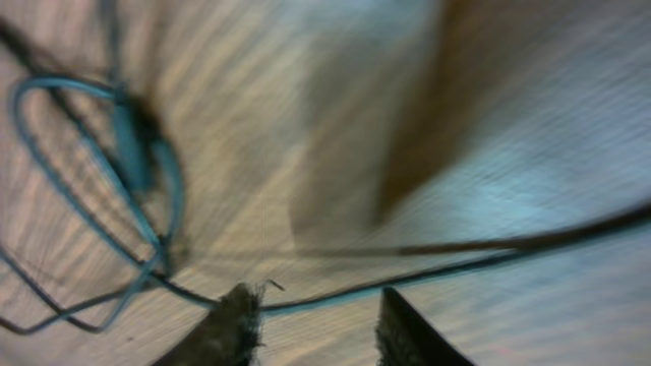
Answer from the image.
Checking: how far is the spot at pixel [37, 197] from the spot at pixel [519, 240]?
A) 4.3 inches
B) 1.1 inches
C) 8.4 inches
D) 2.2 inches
C) 8.4 inches
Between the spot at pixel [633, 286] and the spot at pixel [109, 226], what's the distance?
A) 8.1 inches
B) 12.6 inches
A) 8.1 inches
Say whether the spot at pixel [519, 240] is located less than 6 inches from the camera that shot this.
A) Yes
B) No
A) Yes
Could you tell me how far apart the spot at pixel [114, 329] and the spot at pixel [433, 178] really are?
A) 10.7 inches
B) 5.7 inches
A) 10.7 inches
